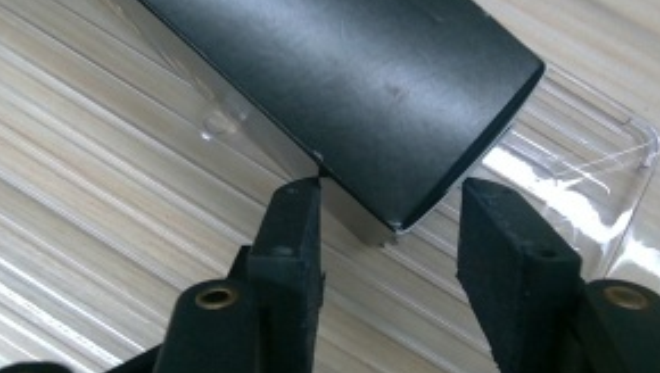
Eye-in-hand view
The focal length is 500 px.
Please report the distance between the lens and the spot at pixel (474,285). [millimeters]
About 93 millimeters.
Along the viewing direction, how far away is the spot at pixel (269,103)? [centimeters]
The spot at pixel (269,103) sits about 10.2 centimeters away.
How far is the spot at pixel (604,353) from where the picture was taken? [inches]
2.4 inches or so.
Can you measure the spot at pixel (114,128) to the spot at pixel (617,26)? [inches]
Roughly 6.8 inches.
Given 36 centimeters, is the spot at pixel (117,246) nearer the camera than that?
Yes
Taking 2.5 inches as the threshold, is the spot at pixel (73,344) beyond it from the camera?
Yes
